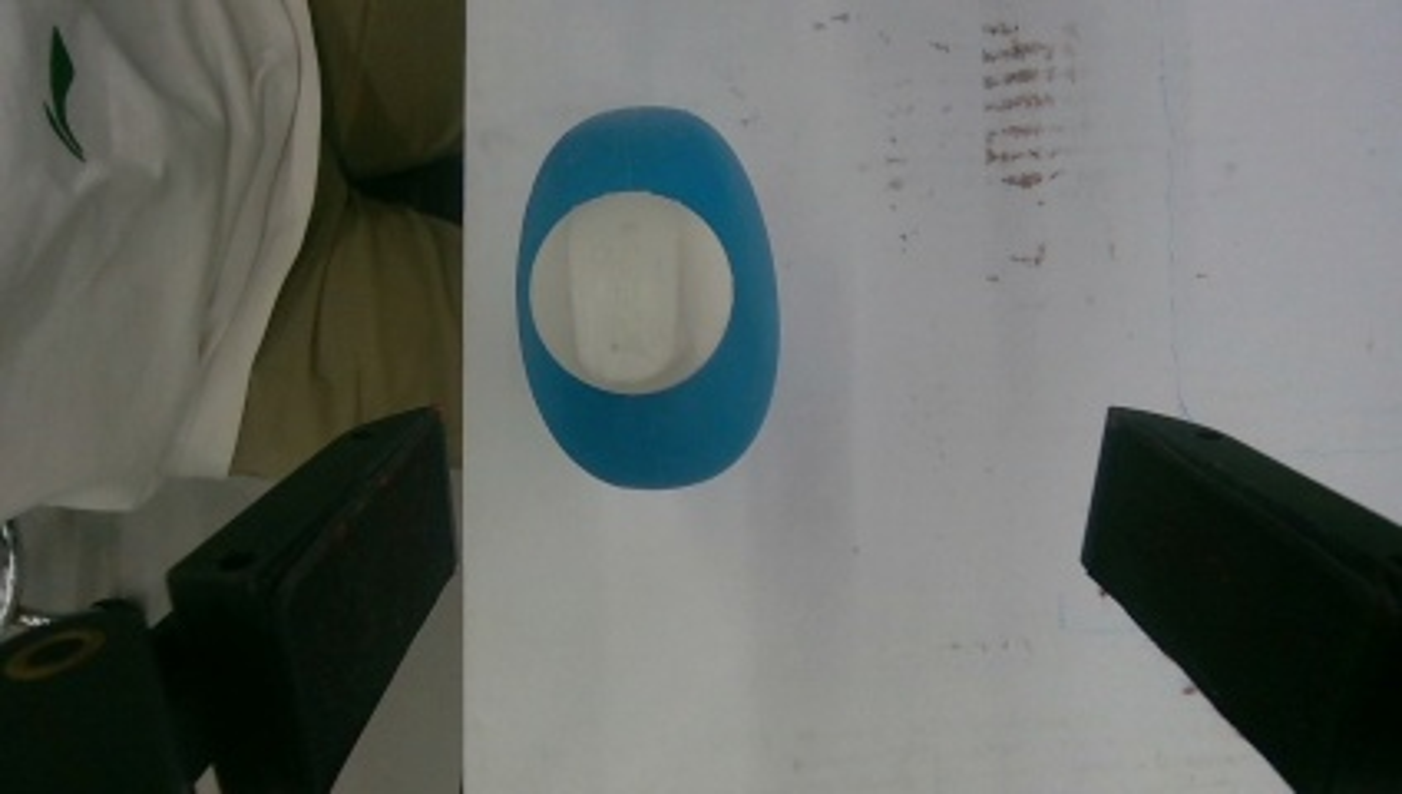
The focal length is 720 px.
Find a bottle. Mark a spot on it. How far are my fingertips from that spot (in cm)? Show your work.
Where the fingertips would meet: at (756, 451), depth ≈ 11.2 cm
Bottle: at (662, 425), depth ≈ 13.5 cm
Forward = object depth - fingertip depth = 13.5 - 11.2 = 2.3 cm
Right of the fingertips ≈ -1.6 cm
Down from the fingertips ≈ -0.3 cm
Distance = √(forward² + right² + down²) = √(2.3² + (-1.6)² + (-0.3)²) = 2.8 cm
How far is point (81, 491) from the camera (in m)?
0.343
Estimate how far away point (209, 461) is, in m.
0.403
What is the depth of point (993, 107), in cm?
30.8
